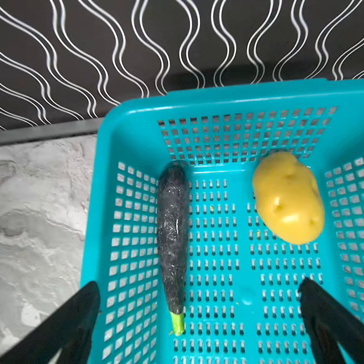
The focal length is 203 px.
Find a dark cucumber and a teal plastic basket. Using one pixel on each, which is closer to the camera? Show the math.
Dark cucumber: at (172, 233), depth ≈ 22.2 cm
Teal plastic basket: at (234, 94), depth ≈ 17.9 cm
Depths: 17.9 < 22.2
Answer: teal plastic basket
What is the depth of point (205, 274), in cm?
23.8
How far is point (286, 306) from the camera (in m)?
0.22
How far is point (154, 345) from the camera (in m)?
0.21
